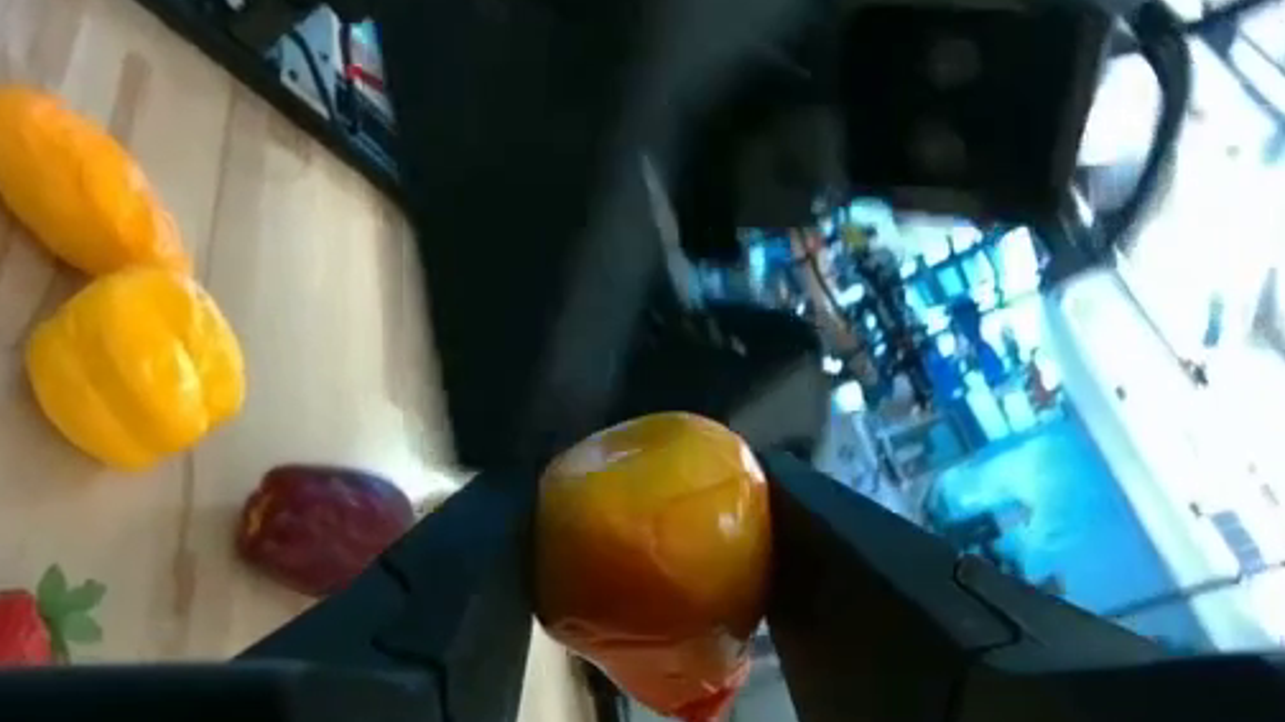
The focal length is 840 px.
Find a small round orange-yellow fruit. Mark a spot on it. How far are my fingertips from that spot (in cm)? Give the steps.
Where the fingertips would meet: pixel (663, 497), depth ~ 10.9 cm
Small round orange-yellow fruit: pixel (651, 514), depth ~ 8.8 cm
Ahead = object depth - fingertip depth = 8.8 - 10.9 = -2.1 cm
Right of the fingertips ~ -0.3 cm
Down from the fingertips ~ -0.2 cm
Straight-line distance = sqrt(ahead**2 + right**2 + down**2) = sqrt((-2.1)**2 + (-0.3)**2 + (-0.2)**2) = 2.1 cm
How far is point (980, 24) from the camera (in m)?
0.149
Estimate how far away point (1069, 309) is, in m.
4.302
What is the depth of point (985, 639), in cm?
6.0
